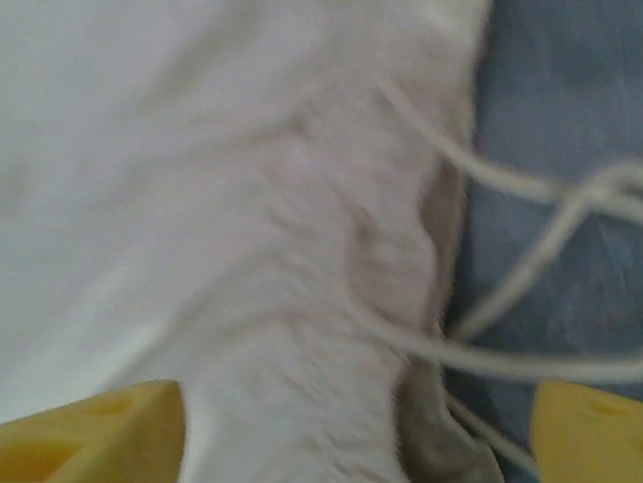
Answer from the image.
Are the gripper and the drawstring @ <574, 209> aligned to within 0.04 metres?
No.
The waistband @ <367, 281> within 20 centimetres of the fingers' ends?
Yes.
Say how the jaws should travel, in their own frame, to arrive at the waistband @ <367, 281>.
Right 0.002 metres, down 0.022 metres, forward 0.072 metres.
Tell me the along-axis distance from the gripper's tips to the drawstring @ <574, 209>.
Approximately 0.084 metres.
